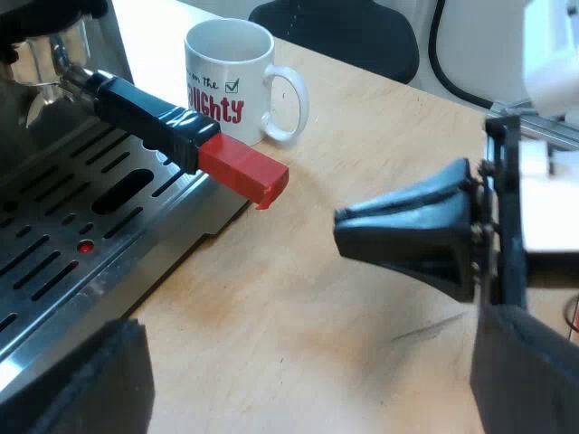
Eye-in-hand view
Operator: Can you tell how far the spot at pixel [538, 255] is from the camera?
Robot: about 226 mm
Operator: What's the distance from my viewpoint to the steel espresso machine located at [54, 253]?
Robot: about 357 mm
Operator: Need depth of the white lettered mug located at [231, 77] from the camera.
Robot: about 475 mm
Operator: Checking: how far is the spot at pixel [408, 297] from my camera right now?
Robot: about 430 mm
